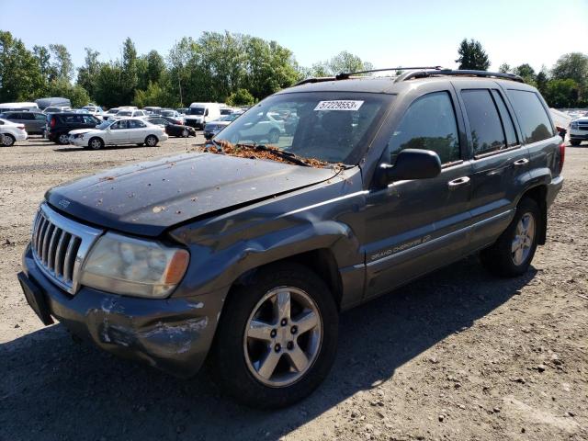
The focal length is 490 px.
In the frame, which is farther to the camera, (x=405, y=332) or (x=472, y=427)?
(x=405, y=332)

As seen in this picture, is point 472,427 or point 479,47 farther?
point 479,47

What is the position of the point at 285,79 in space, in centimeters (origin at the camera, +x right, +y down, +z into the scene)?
(-138, -2227, 7669)

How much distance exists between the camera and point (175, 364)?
93.2 inches

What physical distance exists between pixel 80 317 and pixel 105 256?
329 millimetres

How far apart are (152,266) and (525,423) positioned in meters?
2.18

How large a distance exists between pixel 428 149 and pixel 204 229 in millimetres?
1942

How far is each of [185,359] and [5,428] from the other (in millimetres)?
1139

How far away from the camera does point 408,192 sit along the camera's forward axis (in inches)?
129

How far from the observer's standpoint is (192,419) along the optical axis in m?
2.71

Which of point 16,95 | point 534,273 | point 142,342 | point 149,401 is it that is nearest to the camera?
point 142,342

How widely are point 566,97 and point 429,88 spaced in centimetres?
8337

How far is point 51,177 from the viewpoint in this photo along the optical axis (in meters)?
11.7

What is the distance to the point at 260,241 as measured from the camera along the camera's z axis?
251cm

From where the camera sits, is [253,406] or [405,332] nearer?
[253,406]

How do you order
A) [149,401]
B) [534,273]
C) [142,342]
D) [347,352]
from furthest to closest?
[534,273]
[347,352]
[149,401]
[142,342]

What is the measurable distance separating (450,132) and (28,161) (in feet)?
53.0

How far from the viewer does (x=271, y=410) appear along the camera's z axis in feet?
8.93

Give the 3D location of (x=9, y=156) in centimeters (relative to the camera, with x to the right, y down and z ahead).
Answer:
(-1069, -240, 1825)

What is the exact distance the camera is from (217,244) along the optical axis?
2.39 metres

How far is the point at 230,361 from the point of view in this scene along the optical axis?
250 cm

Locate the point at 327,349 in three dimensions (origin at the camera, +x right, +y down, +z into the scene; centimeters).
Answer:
(20, 78, 292)

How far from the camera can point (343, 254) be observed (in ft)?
9.57
